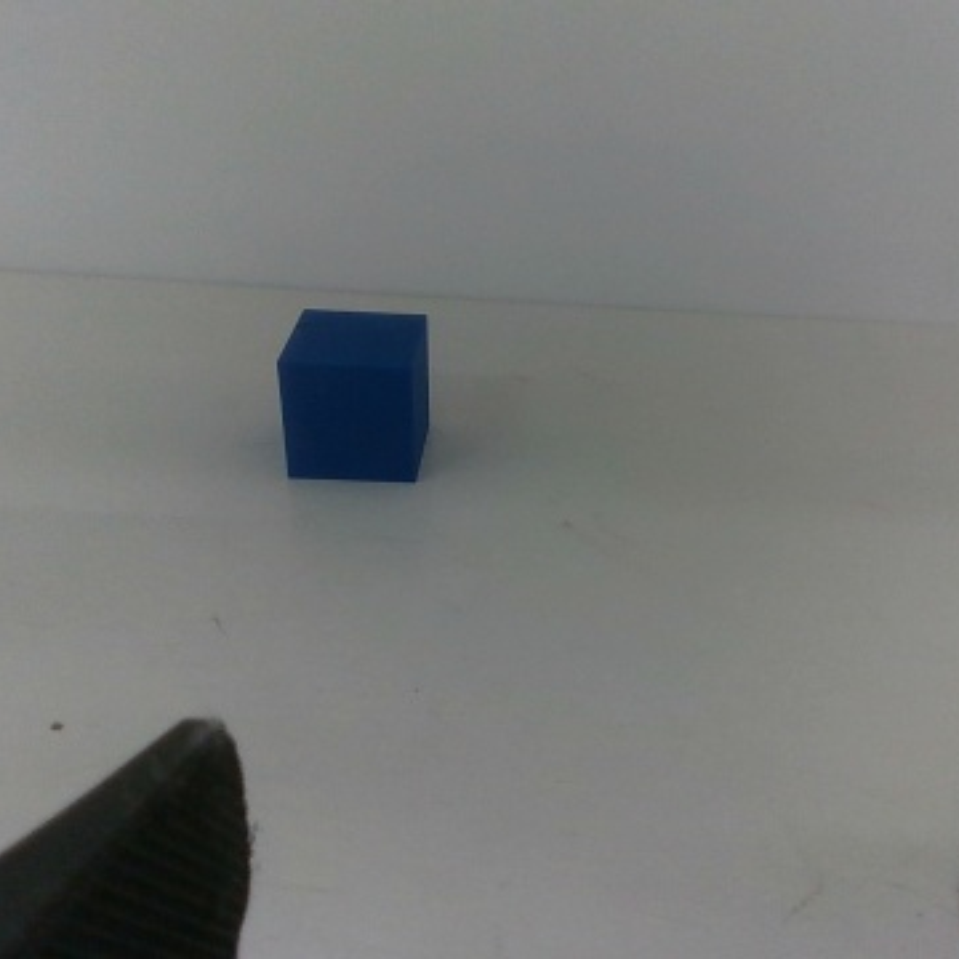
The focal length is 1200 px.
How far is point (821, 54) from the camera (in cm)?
58.1
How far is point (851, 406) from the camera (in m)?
0.549
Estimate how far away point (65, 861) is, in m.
0.086
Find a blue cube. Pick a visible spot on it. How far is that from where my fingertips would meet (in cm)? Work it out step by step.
Where the fingertips would meet: pixel (608, 810), depth ≈ 11.9 cm
Blue cube: pixel (352, 360), depth ≈ 44.7 cm
Ahead = object depth − fingertip depth = 44.7 − 11.9 = 32.8 cm
Right of the fingertips ≈ -7.5 cm
Down from the fingertips ≈ -7.8 cm
Distance = √(ahead² + right² + down²) = √(32.8² + (-7.5)² + (-7.8)²) = 34.5 cm
